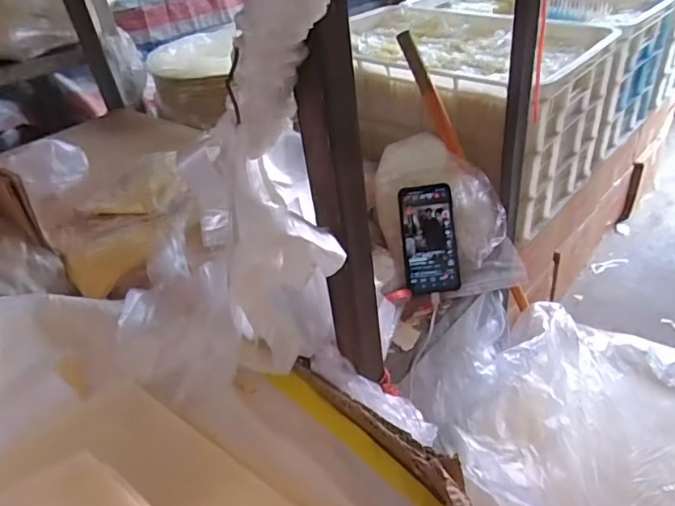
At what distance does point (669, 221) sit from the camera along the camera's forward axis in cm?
165.1

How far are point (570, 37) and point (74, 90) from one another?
5.507 ft

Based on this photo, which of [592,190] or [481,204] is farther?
[592,190]

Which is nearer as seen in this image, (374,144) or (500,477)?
(500,477)

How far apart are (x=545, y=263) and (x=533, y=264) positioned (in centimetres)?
7.6

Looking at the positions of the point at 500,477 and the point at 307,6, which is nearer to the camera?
the point at 307,6

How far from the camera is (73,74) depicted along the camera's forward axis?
196.1 cm

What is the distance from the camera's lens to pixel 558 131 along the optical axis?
91.4 centimetres

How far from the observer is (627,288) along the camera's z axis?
4.678 ft

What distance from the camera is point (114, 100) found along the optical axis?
1.43 metres

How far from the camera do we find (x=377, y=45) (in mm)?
1155

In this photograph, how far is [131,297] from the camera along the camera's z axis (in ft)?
2.31

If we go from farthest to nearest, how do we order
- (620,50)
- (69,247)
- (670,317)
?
(670,317)
(620,50)
(69,247)

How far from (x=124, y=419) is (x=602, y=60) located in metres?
0.99

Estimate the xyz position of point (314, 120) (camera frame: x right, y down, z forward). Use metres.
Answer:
(-0.015, -0.103, 0.413)

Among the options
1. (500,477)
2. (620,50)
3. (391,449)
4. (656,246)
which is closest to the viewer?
(391,449)

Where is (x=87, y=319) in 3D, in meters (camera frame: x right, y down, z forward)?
(-0.322, 0.089, 0.717)

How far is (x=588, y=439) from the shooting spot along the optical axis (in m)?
0.72

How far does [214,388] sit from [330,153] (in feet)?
1.08

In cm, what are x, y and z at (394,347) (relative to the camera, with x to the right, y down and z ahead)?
(7.3, 11.9, 64.1)

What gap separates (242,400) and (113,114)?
3.675ft

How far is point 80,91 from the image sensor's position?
6.464 feet

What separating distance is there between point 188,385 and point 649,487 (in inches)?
26.47
